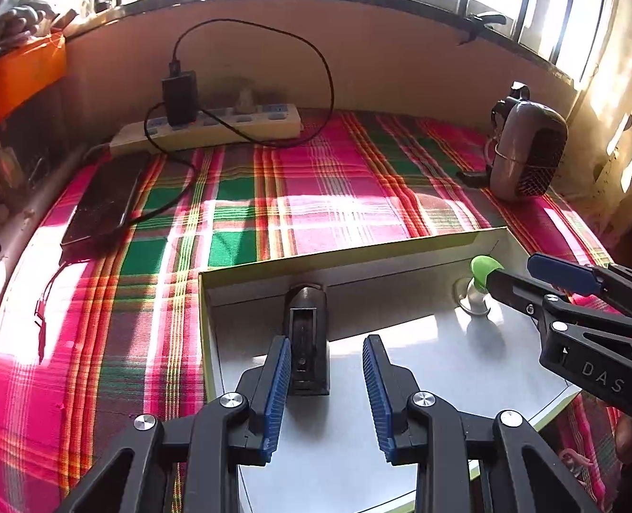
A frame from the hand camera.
How far from the camera would you say point (562, 395) is in cm? Round it. Just the number.
14

If I'm looking through this camera, how far away is point (377, 207) in cm? Round it. Just the number.
27

Check whether point (441, 54) lies at a greater depth than point (150, 284). (Y/N)
Y

camera-to-point (517, 371) minus camera-to-point (403, 380) in cm? Round it. Just the number.
8

What distance is point (484, 420) from the camera at in cm? Round it. Just the number.
7

Between point (441, 54) and point (562, 395), what's the distance in cm? Round it. Just the number.
52

How far is point (403, 380) located from point (377, 207) in cm? Round it. Just the number.
21

